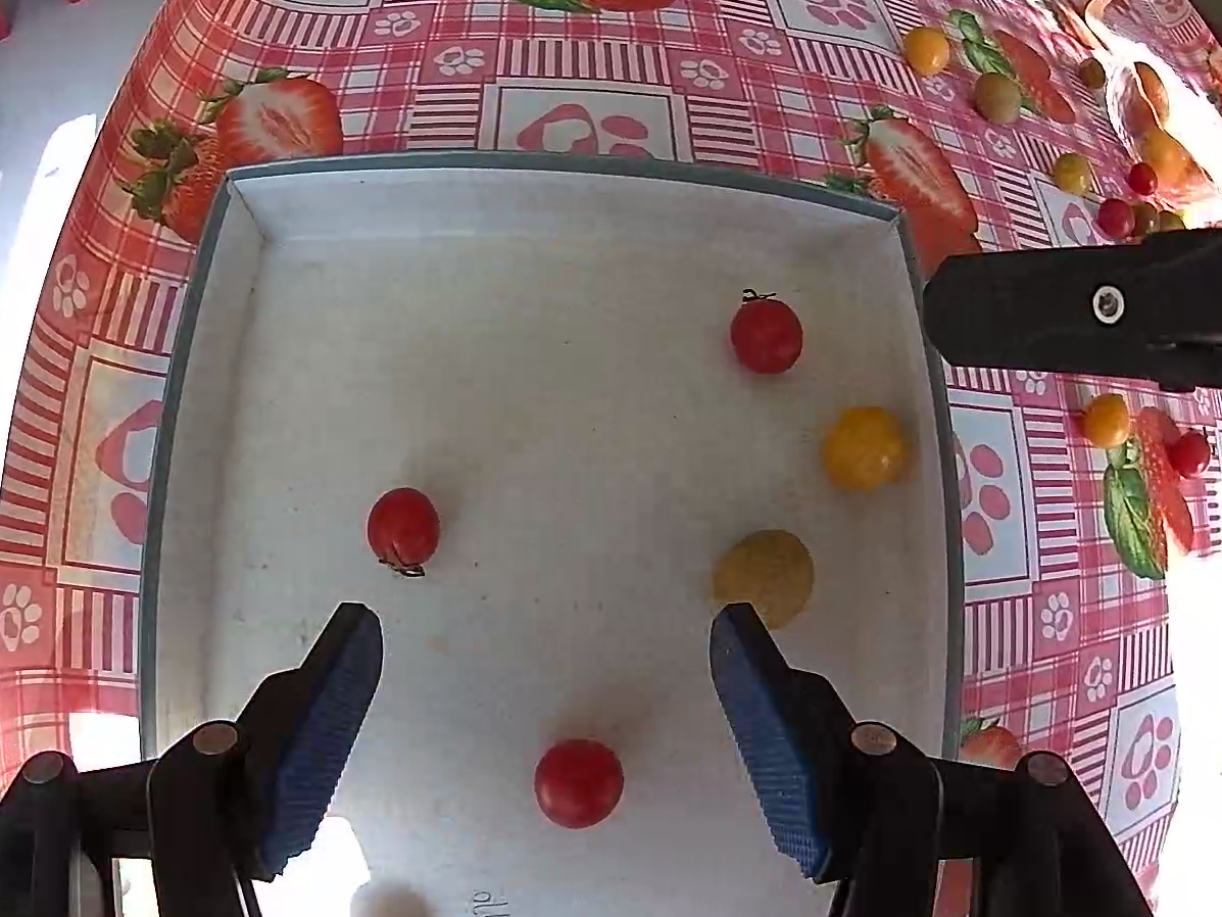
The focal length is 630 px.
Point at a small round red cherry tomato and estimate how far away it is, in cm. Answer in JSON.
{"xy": [405, 529], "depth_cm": 14.9}
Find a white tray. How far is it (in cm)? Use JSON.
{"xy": [501, 336], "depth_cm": 18.0}
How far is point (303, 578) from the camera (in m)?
0.16
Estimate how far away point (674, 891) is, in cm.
14.3
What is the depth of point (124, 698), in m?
0.14
